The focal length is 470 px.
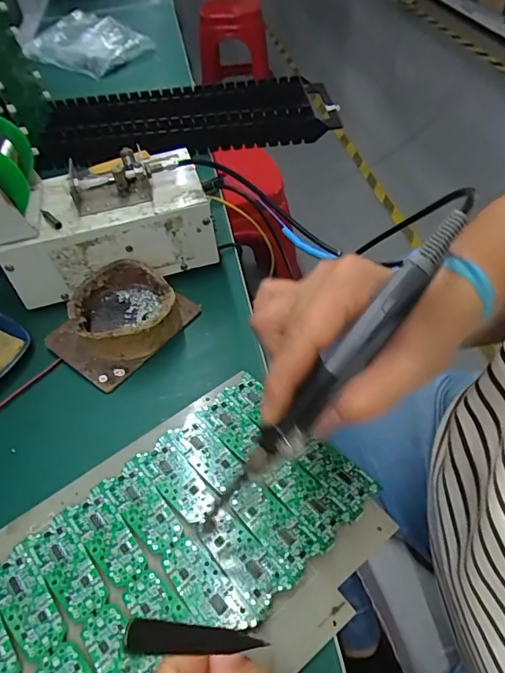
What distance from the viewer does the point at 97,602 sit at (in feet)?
0.852

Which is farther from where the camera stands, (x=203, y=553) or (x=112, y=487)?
(x=112, y=487)

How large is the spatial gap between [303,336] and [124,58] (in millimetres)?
840

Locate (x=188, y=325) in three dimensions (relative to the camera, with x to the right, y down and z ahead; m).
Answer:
(-0.055, -0.010, 0.401)

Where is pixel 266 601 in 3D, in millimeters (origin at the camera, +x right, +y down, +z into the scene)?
(7, 143, 254)

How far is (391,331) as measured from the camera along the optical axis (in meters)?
0.225

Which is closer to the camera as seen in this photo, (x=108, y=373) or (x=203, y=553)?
(x=203, y=553)

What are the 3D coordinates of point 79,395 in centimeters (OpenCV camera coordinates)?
(-13.3, 4.5, 36.1)

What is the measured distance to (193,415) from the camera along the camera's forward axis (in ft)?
1.092

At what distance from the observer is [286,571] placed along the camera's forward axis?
263 mm

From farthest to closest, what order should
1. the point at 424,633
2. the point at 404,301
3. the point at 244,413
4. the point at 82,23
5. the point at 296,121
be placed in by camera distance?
1. the point at 82,23
2. the point at 296,121
3. the point at 424,633
4. the point at 244,413
5. the point at 404,301

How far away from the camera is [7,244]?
378 mm

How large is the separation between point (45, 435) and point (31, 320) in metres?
0.120

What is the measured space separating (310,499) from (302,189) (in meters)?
1.522

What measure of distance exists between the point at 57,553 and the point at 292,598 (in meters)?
0.139

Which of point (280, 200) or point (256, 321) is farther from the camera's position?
point (280, 200)

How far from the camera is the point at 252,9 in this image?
2306mm

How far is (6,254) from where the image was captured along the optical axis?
379mm

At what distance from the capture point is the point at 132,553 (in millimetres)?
275

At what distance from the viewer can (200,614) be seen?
9.90 inches

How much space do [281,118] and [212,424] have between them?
0.438 metres

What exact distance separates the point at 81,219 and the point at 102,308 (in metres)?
0.077

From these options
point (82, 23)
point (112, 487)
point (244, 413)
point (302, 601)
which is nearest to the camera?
point (302, 601)
